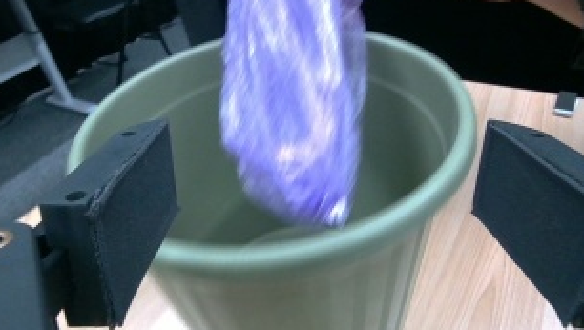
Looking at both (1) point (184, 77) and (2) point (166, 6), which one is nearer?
(1) point (184, 77)

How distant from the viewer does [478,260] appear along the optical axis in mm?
369

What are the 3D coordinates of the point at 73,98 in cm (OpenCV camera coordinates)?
(-107.3, -32.9, 200.8)

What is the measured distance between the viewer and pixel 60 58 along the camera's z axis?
207.8 cm

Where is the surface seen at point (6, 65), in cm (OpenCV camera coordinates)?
(-125.1, -43.5, 177.8)

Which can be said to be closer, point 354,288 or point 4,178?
point 354,288

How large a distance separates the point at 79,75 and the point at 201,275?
2.425 m

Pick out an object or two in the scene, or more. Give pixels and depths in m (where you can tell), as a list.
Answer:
- bag [292,90]
- bin [346,290]: 0.169 m

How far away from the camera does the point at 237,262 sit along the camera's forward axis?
0.154 m

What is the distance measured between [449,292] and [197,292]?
25.2cm

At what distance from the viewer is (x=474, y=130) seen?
0.190 metres

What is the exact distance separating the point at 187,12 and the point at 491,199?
63.27 inches

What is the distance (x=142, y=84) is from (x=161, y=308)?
0.662 feet

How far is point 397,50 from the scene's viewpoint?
0.269 m

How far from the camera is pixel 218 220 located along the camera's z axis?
0.333m

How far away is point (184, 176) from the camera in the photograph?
12.19 inches

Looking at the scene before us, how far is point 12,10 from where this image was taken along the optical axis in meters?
1.838

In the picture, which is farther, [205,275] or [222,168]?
[222,168]
